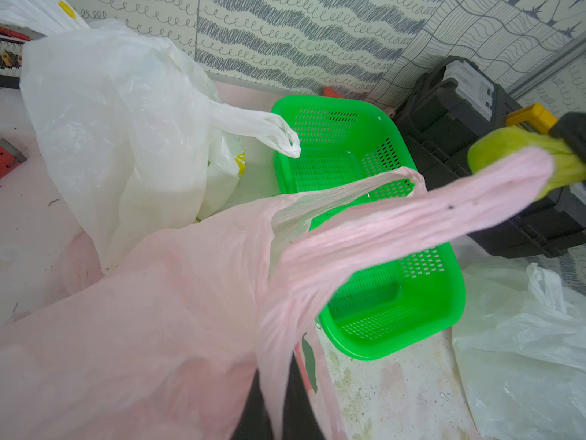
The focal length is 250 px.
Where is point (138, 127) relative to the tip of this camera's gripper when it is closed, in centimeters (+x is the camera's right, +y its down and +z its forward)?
(-12.5, -12.2, 10.3)

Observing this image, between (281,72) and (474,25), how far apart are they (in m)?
0.390

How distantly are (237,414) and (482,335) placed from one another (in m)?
0.435

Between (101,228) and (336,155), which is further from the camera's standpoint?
(336,155)

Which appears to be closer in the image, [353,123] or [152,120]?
[152,120]

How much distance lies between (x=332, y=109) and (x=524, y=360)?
0.473 m

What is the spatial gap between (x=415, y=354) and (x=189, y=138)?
1.541 ft

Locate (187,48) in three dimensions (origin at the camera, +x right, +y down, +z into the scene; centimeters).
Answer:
(-19.7, -29.8, 44.1)

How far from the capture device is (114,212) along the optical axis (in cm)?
25.0

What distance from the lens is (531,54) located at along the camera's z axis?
60.3cm

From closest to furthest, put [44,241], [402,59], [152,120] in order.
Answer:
1. [152,120]
2. [44,241]
3. [402,59]

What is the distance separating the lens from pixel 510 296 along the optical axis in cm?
42.5

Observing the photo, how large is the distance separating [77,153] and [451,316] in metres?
0.494

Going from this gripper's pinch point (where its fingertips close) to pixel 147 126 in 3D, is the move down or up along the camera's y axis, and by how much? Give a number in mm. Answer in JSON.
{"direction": "up", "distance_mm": 123}

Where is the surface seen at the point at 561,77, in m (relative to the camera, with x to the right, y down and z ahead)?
(0.639, -0.320, 0.624)

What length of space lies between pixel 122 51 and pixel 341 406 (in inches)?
18.12

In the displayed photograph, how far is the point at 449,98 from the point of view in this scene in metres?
0.443

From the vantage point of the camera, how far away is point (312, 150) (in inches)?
19.67

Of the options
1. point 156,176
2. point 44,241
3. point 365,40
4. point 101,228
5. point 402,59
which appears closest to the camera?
point 156,176

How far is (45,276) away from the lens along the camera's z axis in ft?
0.889

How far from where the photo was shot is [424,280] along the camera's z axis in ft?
1.449

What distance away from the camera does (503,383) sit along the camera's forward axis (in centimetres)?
40.5

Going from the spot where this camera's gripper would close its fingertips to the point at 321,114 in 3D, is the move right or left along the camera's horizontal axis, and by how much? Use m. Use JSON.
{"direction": "right", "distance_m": 0.055}

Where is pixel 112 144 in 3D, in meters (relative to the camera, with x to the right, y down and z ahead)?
(-0.164, -0.064, 0.212)

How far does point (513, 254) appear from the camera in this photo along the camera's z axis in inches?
23.13

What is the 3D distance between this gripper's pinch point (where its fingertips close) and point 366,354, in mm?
246

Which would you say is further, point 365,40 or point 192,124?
point 365,40
